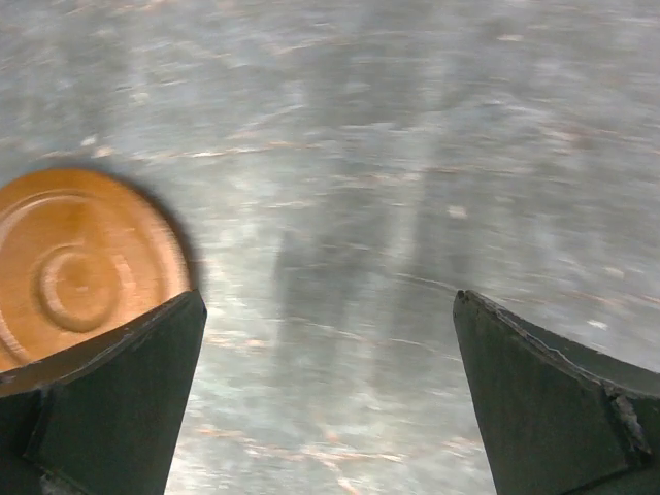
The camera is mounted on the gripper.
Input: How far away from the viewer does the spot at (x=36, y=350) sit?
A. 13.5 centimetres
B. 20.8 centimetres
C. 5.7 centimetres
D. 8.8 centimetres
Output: B
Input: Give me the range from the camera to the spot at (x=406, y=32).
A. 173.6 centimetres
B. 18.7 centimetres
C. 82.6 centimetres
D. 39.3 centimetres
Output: B
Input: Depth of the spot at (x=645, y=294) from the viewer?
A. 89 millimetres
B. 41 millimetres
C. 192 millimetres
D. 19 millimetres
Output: C
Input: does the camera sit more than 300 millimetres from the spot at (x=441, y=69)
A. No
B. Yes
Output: A
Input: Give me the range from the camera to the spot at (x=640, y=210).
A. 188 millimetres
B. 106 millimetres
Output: A
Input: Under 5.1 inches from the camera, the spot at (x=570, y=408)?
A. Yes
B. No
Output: A
